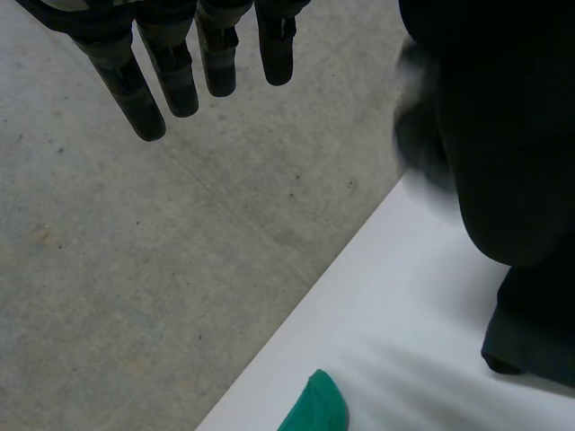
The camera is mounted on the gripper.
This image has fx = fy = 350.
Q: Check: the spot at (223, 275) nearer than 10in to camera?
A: No
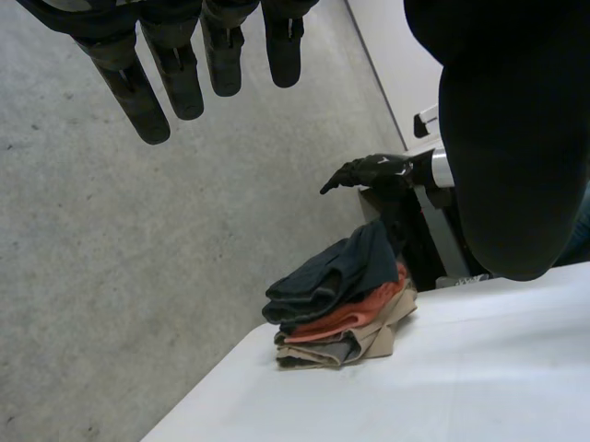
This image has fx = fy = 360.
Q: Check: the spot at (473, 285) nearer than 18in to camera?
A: No
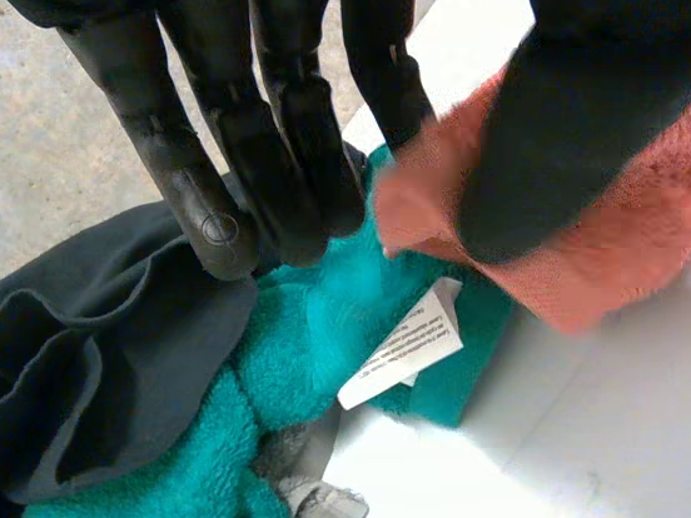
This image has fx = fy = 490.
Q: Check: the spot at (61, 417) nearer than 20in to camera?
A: Yes
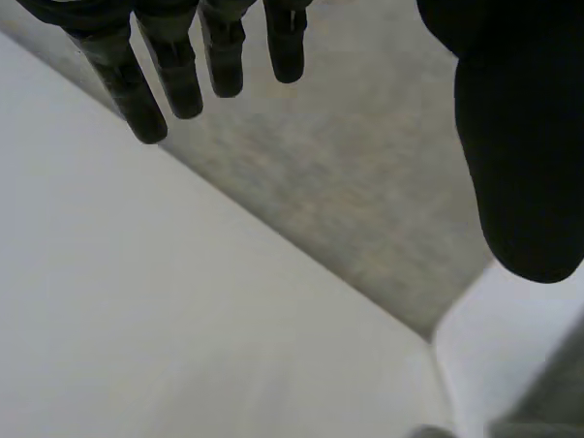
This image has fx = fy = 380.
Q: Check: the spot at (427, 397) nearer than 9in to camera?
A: No
